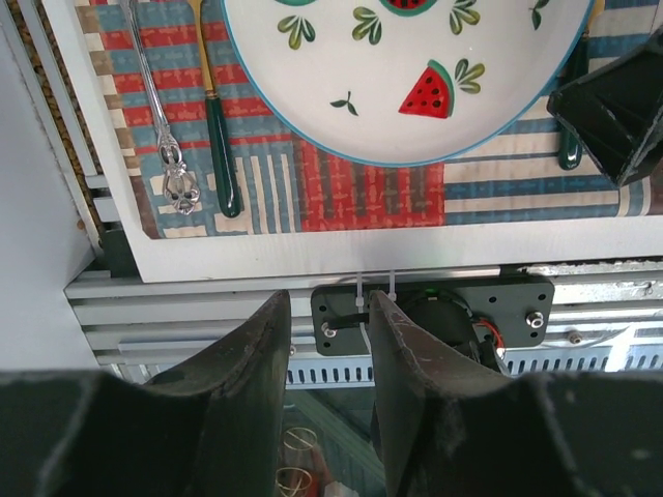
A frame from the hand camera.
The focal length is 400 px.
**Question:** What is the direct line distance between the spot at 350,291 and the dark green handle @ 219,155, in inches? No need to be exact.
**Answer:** 6

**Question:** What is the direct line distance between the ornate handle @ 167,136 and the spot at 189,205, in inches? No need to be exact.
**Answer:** 2

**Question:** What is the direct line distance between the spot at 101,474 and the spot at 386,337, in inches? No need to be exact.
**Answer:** 3

